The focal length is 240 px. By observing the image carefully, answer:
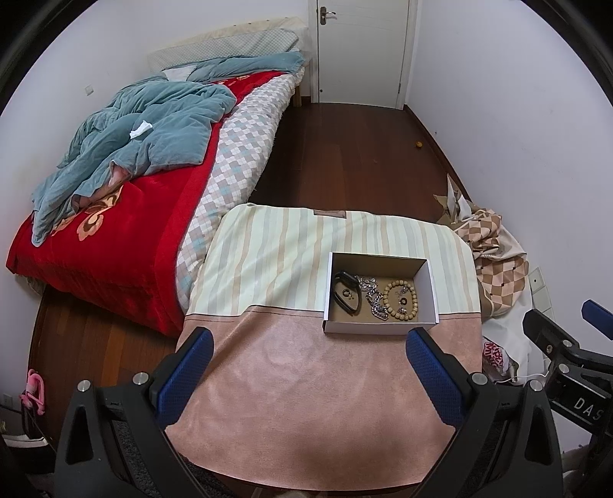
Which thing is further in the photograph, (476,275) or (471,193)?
(471,193)

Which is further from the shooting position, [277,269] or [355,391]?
[277,269]

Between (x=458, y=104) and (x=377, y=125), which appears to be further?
(x=377, y=125)

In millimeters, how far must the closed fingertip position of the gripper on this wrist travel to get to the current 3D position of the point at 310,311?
284

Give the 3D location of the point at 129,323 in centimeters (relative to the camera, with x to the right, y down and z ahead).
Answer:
(-83.4, 29.7, 83.1)

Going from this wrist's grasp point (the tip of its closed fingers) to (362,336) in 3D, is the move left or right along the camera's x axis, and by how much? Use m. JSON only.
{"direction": "right", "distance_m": 0.092}

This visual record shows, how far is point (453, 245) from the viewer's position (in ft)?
1.52

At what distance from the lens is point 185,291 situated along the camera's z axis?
43.6 cm

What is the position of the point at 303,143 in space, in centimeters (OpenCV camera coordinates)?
(-3.6, -80.8, 150.1)

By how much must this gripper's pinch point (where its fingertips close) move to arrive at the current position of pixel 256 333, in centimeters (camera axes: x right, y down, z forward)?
(-8.9, 9.2, 25.1)

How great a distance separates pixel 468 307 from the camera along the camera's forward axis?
39.5cm

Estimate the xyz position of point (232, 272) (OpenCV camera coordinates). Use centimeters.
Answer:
(-14.8, 2.6, 44.4)

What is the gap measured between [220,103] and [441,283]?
921 millimetres

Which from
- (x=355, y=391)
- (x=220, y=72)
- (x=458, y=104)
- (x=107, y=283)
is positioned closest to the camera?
(x=355, y=391)

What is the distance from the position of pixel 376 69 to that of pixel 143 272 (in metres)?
2.35

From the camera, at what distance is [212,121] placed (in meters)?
0.67

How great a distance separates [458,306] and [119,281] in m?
0.76

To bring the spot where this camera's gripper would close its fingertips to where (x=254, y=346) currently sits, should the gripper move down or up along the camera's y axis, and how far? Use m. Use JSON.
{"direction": "down", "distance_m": 0.112}

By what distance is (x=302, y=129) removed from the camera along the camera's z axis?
1621 millimetres

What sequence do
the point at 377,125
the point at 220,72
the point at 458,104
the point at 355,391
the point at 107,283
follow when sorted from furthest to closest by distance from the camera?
the point at 377,125 → the point at 220,72 → the point at 458,104 → the point at 107,283 → the point at 355,391

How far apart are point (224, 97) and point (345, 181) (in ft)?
2.63

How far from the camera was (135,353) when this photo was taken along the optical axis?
0.76m

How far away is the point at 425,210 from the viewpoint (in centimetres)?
116.2

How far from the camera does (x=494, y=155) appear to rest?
0.81 meters

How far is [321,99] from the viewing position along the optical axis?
1935mm

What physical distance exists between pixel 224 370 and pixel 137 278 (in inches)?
11.31

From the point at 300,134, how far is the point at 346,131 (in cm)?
35.3
